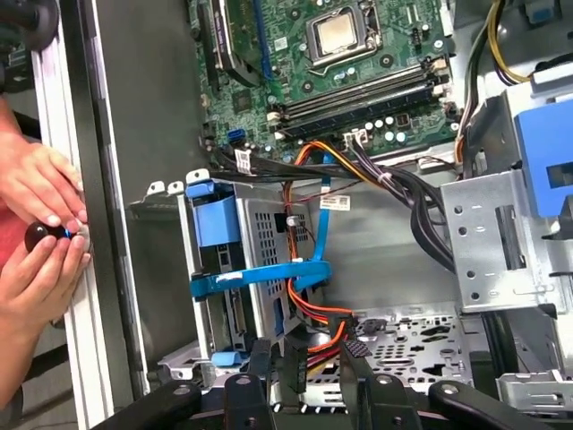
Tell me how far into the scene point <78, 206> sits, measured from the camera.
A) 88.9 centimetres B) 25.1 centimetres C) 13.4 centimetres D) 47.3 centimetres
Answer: D
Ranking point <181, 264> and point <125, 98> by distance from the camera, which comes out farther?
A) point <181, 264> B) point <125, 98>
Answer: A
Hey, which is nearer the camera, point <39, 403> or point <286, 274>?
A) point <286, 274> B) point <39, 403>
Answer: A
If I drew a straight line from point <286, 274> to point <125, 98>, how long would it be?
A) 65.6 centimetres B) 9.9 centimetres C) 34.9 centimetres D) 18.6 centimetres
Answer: D
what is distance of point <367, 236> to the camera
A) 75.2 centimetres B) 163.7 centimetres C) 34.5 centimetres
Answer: C
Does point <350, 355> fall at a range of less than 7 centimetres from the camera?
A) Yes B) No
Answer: B
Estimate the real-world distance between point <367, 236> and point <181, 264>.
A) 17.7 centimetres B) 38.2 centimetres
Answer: A
